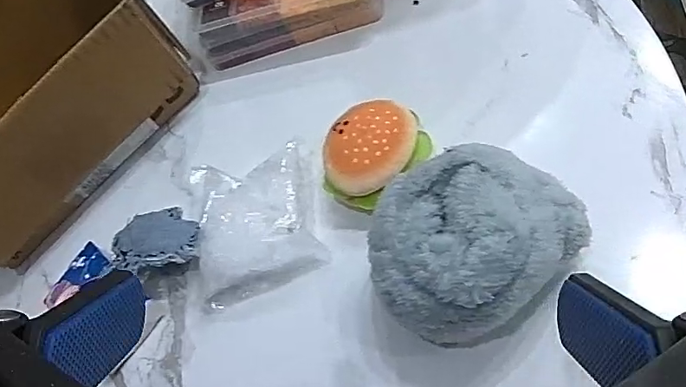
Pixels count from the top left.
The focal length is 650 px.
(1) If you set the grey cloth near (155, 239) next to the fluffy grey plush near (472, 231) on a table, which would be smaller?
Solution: The grey cloth.
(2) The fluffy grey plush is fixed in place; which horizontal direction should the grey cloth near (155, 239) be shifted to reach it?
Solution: Right.
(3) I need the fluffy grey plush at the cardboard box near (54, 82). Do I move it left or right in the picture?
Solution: Left.
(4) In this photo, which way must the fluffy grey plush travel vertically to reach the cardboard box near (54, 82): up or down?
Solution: Up.
